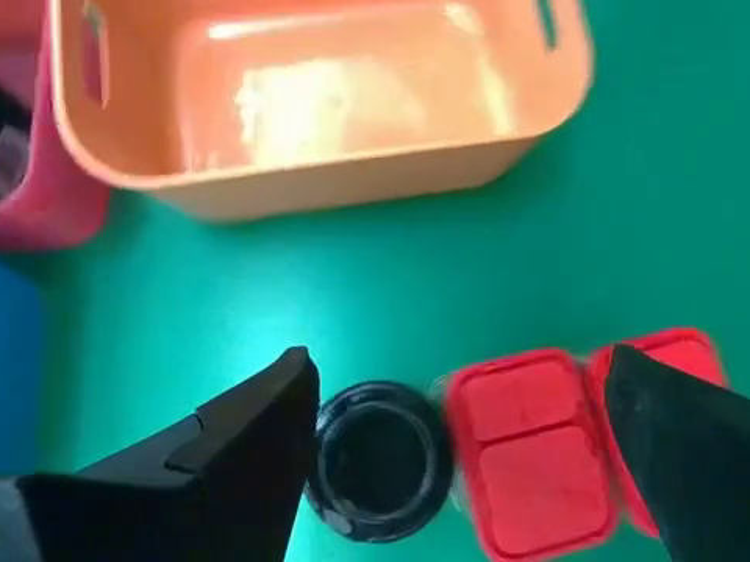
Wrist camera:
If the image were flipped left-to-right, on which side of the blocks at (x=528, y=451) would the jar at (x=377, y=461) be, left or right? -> right
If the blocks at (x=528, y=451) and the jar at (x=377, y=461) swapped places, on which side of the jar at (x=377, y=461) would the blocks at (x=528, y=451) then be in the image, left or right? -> left
